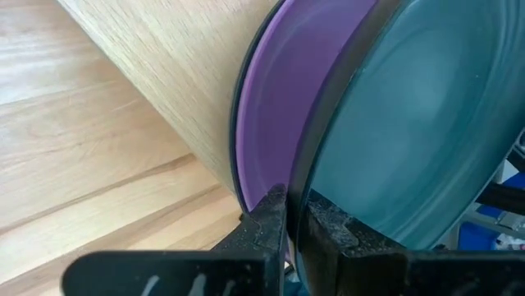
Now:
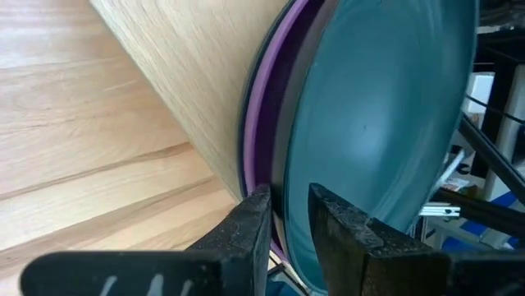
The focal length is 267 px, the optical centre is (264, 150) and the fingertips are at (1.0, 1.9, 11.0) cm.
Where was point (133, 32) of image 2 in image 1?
[132, 61]
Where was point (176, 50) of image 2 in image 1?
[173, 72]
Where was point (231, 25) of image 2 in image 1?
[221, 41]
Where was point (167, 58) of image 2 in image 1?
[165, 80]
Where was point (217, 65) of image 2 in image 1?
[211, 80]
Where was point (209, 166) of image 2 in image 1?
[213, 174]
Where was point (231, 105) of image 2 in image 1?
[226, 115]
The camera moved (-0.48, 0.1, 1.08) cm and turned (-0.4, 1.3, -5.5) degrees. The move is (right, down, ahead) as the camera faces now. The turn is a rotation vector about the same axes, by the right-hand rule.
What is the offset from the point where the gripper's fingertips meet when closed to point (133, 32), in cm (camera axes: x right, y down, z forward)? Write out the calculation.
Match in image 1: (132, 61)
Lens distortion: small
With the camera's turn undone = (132, 61) rotated by (0.4, -1.3, 5.5) degrees = (133, 45)
Disparity in y = 45 - 32 = 13 px
Pixels from centre = 45 - 150 = -105 px
Depth = (focal length · move down - pixels from centre · move ahead) / disparity = (267 · 0.1 - (-105) · 1.08) / 13 = (26.7 - (-113.4)) / 13 = 140.1 / 13 = 10.8 cm
Right of the camera = (x - centre x) · depth / focal length = (133 - 264) · 10.8 / 267 = -5.3 cm
Down from the camera = (y - centre y) · depth / focal length = (32 - 150) · 10.8 / 267 = -4.8 cm
Offset = (right, down, depth) - fingertips = (-5.3, -4.8, 10.8) - (1.0, 1.9, 11.0) = (-6.3, -6.7, -0.2) cm
Is that point where the fingertips would close? no
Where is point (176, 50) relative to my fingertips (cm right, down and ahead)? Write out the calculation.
Match in image 1: (173, 72)
Lens distortion: small, but the point shifts too little to triangulate reliably
Depth by eye ≈ 12.3 cm
Right of the camera = (x - centre x) · depth / focal length = (176 - 264) · 12.3 / 267 = -4.1 cm
Down from the camera = (y - centre y) · depth / focal length = (50 - 150) · 12.3 / 267 = -4.6 cm
Offset = (right, down, depth) - fingertips = (-4.1, -4.6, 12.3) - (1.0, 1.9, 11.0) = (-5.1, -6.5, 1.3) cm
Is that point where the fingertips would close? no
